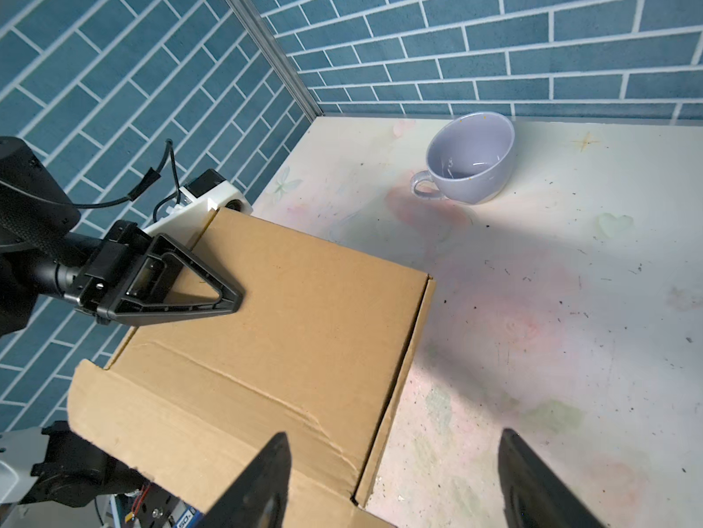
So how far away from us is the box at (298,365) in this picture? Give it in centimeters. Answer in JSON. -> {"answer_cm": 20.2}
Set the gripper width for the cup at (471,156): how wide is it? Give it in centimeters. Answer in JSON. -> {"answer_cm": 12.2}
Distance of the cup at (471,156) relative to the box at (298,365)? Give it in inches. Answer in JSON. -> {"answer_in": 15.7}
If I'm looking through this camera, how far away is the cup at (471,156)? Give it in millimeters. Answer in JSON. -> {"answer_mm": 466}
